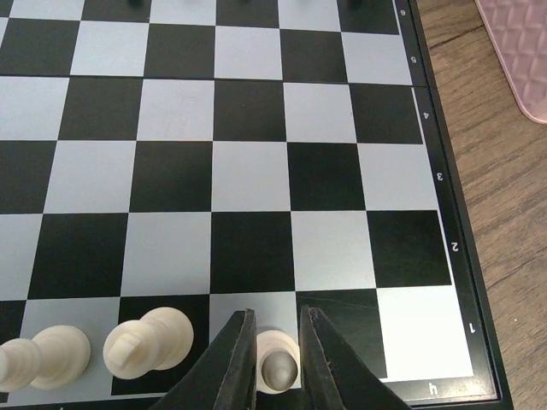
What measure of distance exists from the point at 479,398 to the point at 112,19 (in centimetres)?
22.4

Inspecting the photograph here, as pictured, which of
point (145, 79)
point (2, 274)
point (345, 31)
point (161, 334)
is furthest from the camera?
point (345, 31)

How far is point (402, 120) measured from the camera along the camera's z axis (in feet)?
0.51

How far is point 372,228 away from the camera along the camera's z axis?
13.6cm

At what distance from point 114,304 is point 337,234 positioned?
0.09 m

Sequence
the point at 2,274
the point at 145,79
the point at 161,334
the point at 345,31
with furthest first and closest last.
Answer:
1. the point at 345,31
2. the point at 145,79
3. the point at 2,274
4. the point at 161,334

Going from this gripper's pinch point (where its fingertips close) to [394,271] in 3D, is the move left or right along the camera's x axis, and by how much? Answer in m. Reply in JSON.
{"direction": "right", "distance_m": 0.046}

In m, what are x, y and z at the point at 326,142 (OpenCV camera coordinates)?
(0.022, -0.029, 0.147)

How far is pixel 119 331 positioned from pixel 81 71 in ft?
0.41

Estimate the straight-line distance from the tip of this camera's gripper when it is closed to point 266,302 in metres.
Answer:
0.03

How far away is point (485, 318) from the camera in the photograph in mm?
128

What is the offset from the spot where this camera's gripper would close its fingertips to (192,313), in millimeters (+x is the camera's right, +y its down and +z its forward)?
(-31, 3, 24)

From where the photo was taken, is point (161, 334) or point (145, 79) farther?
point (145, 79)

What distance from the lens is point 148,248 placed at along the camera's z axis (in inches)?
4.92

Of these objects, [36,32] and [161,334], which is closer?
[161,334]

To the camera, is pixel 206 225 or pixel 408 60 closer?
pixel 206 225

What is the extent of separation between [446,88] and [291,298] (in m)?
0.15

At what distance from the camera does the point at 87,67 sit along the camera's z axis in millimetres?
149

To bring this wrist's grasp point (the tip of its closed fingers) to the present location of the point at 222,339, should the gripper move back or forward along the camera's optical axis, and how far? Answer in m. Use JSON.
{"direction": "back", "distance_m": 0.022}

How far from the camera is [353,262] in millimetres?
131

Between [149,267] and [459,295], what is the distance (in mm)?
120

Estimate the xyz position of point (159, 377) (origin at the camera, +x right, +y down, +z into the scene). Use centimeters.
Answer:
(-3.9, 5.7, 11.1)

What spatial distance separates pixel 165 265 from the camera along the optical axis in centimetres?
12.3

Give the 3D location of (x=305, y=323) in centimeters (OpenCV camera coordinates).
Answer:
(0.7, 2.9, 8.5)

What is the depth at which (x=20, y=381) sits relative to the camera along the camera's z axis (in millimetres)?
82

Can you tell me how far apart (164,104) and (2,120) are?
0.07m

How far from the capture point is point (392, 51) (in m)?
0.17
